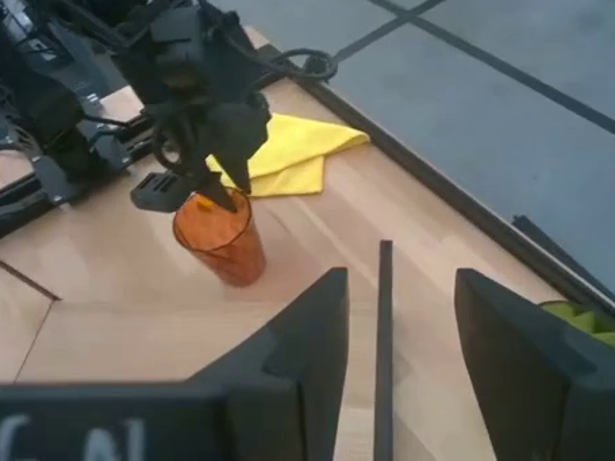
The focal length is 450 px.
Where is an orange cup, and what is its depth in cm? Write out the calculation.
Location: (212, 230)
Endpoints: (186, 249), (255, 230)
Size in the image = sqrt((255 - 186)^2 + (249 - 230)^2) = 72 px
True size: about 7.6 cm
Distance from the camera = focal length * true size / size in the image = 450 * 7.6 / 72 = 47.5 cm
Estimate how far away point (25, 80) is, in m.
0.538
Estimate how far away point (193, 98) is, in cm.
39.4
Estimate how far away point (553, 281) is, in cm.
54.3
